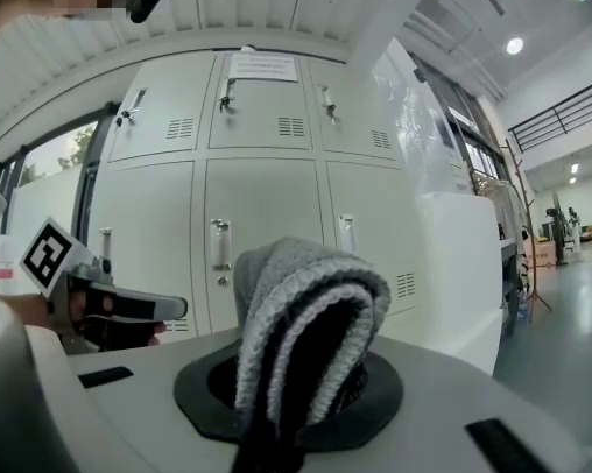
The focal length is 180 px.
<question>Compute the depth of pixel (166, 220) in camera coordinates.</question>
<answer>32.7 cm.</answer>
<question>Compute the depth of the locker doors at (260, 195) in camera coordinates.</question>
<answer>38.2 cm.</answer>
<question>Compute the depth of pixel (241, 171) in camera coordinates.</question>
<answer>37.9 cm.</answer>
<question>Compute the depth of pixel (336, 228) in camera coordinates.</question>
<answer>41.1 cm.</answer>
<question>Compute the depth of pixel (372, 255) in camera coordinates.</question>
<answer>42.4 cm.</answer>
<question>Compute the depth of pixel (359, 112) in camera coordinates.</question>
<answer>49.0 cm.</answer>
